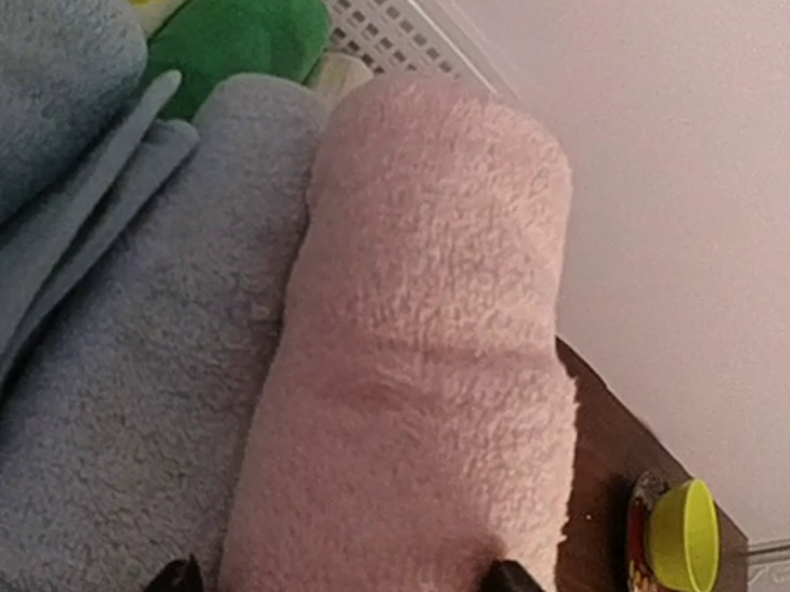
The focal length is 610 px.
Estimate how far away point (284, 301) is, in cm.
13.3
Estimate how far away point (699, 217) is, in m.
0.37
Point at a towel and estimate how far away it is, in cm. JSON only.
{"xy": [412, 452], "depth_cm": 9.6}
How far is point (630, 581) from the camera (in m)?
0.45
